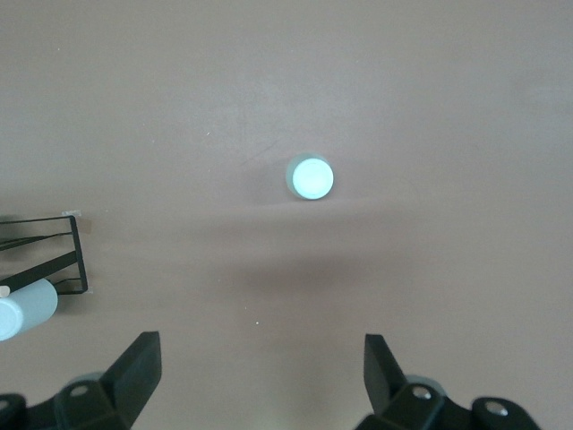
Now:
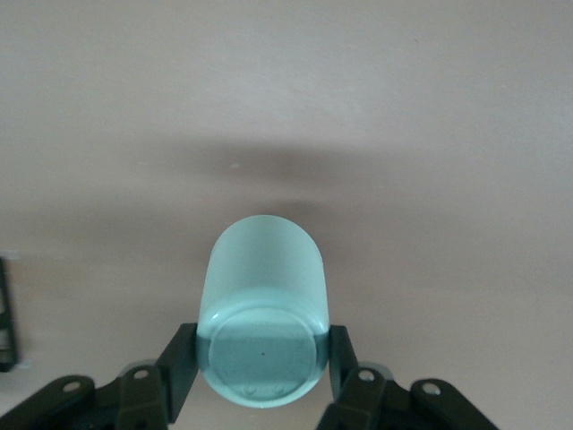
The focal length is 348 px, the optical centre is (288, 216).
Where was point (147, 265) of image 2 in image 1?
[160, 206]
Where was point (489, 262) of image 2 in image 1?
[375, 169]
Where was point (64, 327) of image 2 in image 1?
[112, 258]
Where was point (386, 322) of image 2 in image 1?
[319, 221]
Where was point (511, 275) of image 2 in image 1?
[393, 176]
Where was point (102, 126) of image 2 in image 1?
[124, 122]
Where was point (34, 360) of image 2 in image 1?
[95, 286]
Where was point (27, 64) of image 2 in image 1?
[79, 94]
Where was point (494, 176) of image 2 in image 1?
[363, 114]
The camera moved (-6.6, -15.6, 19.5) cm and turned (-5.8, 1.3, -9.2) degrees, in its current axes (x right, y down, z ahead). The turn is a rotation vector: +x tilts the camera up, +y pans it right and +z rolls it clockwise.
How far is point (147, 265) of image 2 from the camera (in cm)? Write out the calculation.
Same point in image 1: (160, 206)
Lens distortion: small
With the camera's turn undone = (160, 206) rotated by (5.8, -1.3, 9.2) degrees = (156, 149)
Parallax in y = 149 - 265 = -116 px
Pixels from centre = 149 - 216 = -67 px
Depth = (focal length * move down - pixels from centre * move ahead) / parallax = (348 * (-15.6) - (-67) * 19.5) / (-116) = (-5428.8 - (-1306.5)) / (-116) = -4122.3 / (-116) = 35.5 cm
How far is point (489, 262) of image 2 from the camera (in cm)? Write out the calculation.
Same point in image 1: (375, 169)
Lens distortion: small
With the camera's turn undone = (375, 169) rotated by (5.8, -1.3, 9.2) degrees = (377, 147)
Parallax in y = 147 - 262 = -115 px
Pixels from centre = 147 - 216 = -69 px
Depth = (focal length * move down - pixels from centre * move ahead) / parallax = (348 * (-15.6) - (-69) * 19.5) / (-115) = (-5428.8 - (-1345.5)) / (-115) = -4083.3 / (-115) = 35.5 cm
